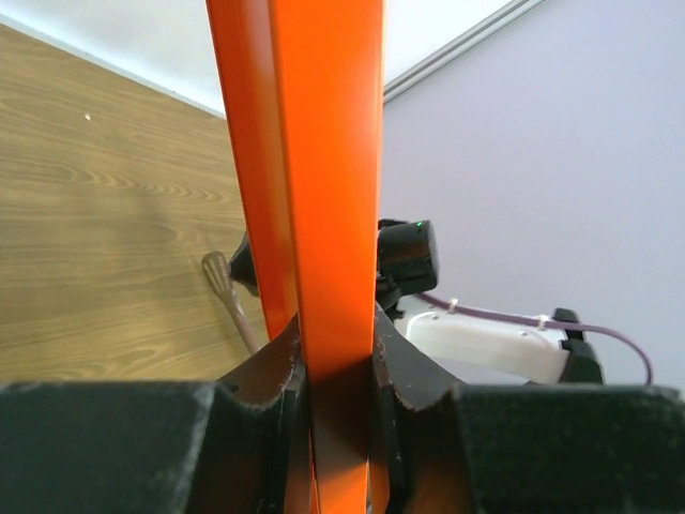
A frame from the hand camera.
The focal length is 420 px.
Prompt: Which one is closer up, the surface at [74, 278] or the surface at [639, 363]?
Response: the surface at [74, 278]

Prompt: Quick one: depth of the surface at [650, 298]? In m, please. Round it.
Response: 0.74 metres

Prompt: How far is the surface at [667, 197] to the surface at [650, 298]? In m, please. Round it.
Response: 0.18 metres

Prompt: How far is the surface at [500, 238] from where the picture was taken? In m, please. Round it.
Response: 0.87 metres

